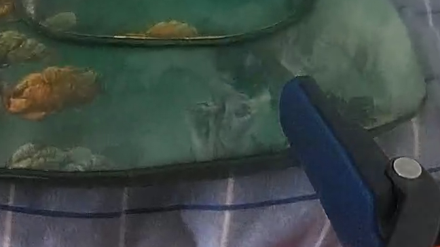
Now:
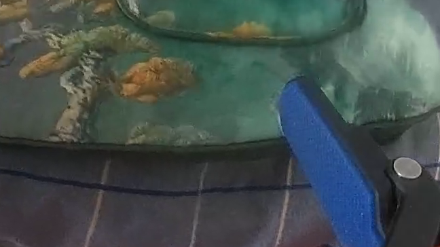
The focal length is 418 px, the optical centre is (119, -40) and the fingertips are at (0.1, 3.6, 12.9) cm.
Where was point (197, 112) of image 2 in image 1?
[95, 130]
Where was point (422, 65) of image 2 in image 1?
[385, 62]
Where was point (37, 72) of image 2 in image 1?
out of view
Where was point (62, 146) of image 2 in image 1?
out of view
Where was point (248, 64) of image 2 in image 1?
[162, 71]
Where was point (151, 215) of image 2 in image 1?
[67, 238]
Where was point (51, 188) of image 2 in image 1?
out of view
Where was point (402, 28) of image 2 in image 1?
[361, 18]
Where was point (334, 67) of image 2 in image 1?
[273, 70]
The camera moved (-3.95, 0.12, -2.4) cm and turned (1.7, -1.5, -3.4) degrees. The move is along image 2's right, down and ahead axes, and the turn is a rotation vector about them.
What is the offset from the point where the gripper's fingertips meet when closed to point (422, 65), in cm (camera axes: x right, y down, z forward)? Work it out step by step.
Same point in image 1: (385, 62)
Lens distortion: too large to triangulate
Depth ~ 16.3 cm
Right of the camera ~ 15.0 cm
Down from the camera ~ 5.2 cm
From the fingertips = (right, down, depth) - fingertips = (15.0, 5.2, 16.3) - (0.1, 3.6, 12.9) = (14.9, 1.6, 3.4) cm
Between the fingers? no
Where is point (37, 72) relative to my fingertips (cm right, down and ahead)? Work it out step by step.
Same point in image 1: out of view, so can't triangulate
Depth ~ 16.4 cm
Right of the camera ~ -3.4 cm
Down from the camera ~ 4.6 cm
From the fingertips = (right, down, depth) - fingertips = (-3.4, 4.6, 16.4) - (0.1, 3.6, 12.9) = (-3.5, 1.0, 3.5) cm
Between the fingers? no
